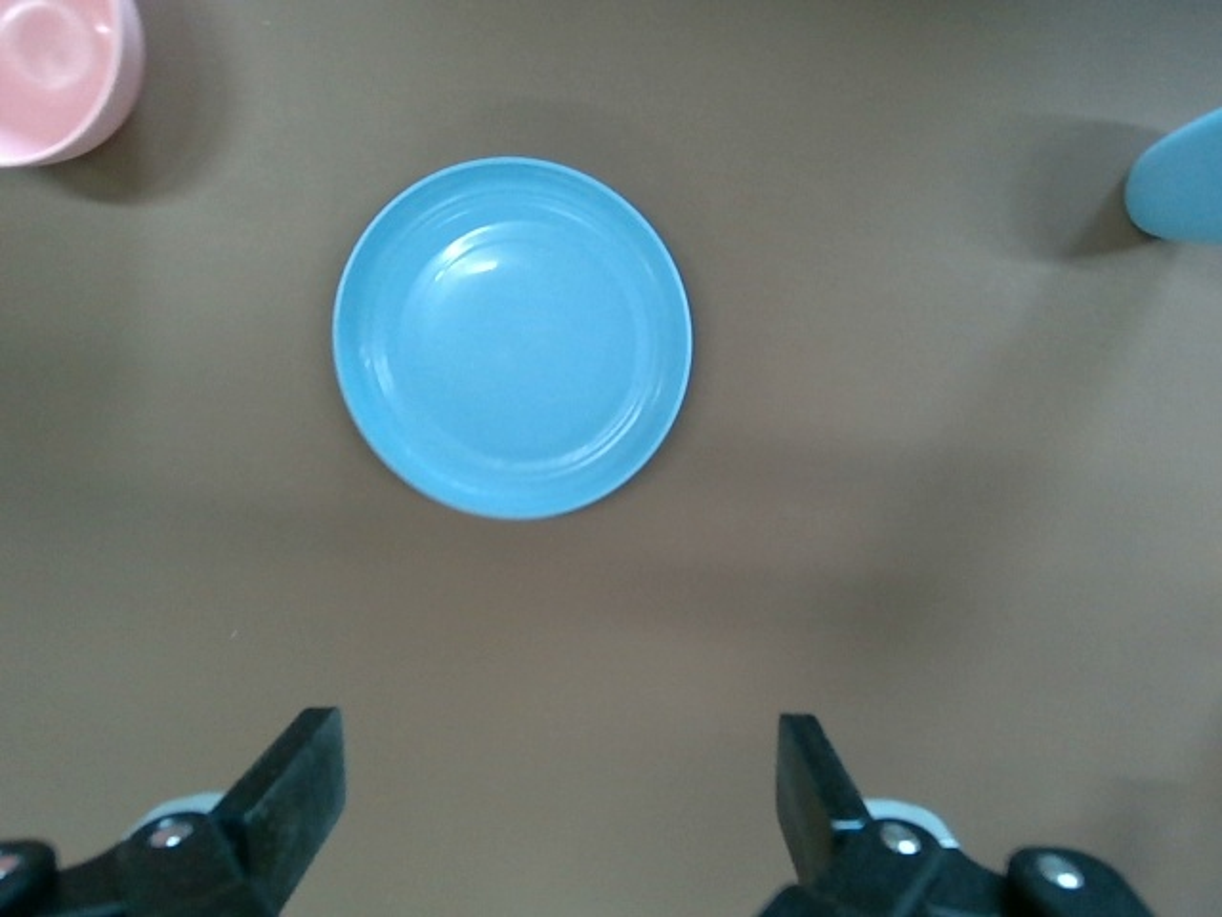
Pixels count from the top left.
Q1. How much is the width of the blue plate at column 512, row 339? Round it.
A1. 20 centimeters.

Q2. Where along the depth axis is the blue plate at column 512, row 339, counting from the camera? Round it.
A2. 43 centimeters.

